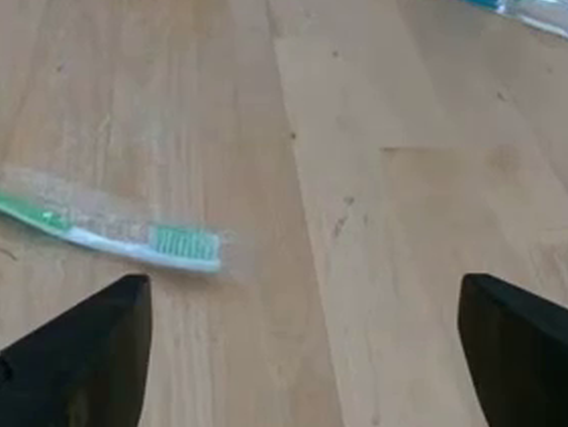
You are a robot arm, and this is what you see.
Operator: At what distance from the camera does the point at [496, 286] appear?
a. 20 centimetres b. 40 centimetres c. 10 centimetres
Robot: c
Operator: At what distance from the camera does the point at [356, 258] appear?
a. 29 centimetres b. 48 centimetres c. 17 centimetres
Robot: a
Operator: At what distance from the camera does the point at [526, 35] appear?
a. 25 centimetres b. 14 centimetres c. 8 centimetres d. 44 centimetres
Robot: d
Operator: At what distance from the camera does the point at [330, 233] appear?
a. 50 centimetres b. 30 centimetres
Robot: b
